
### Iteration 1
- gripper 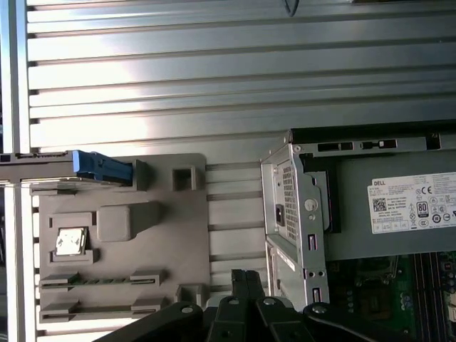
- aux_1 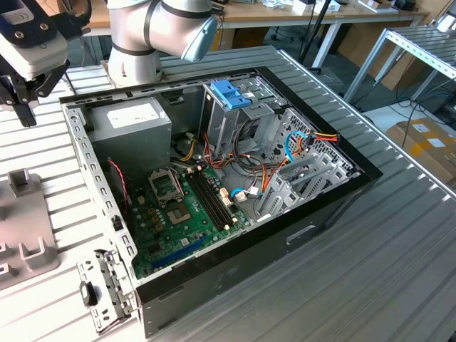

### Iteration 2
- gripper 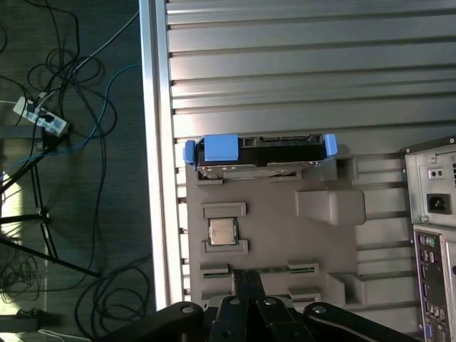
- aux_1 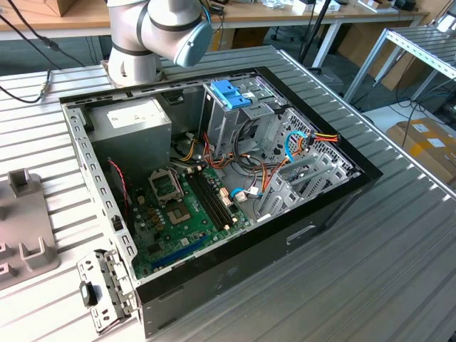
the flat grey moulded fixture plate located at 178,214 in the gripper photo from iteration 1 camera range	36.7 centimeters
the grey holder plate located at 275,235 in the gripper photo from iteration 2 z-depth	36.6 centimeters
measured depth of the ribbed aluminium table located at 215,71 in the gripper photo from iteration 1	38.5 centimeters
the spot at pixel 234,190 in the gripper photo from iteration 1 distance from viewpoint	37.6 centimeters
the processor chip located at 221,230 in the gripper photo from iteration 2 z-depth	35.5 centimeters
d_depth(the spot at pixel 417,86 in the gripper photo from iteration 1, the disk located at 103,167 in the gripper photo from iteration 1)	13.5 centimeters
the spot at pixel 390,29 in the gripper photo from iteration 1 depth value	39.3 centimeters
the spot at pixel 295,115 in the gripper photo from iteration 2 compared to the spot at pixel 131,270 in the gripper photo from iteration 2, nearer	the spot at pixel 295,115 in the gripper photo from iteration 2
